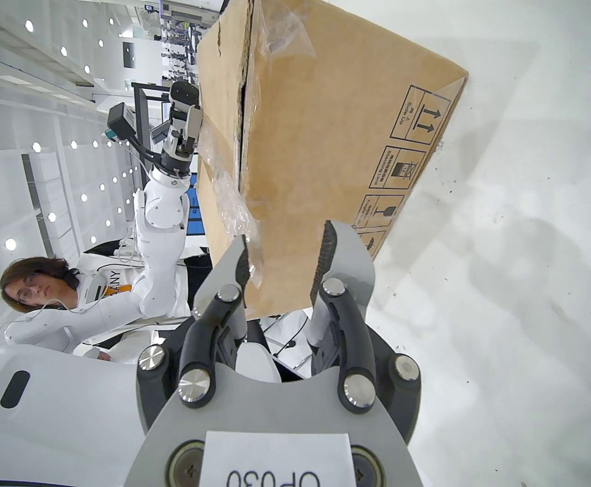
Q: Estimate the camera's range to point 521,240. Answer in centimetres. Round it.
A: About 13 cm from the camera.
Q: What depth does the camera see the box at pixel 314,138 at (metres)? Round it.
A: I'd estimate 0.14 m.
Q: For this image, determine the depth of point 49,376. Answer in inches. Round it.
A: Looks like 14 in.
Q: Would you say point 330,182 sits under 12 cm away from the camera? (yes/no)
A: no
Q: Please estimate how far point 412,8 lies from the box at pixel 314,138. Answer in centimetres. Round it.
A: Looks like 18 cm.
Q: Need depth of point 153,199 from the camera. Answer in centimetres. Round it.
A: Around 46 cm.
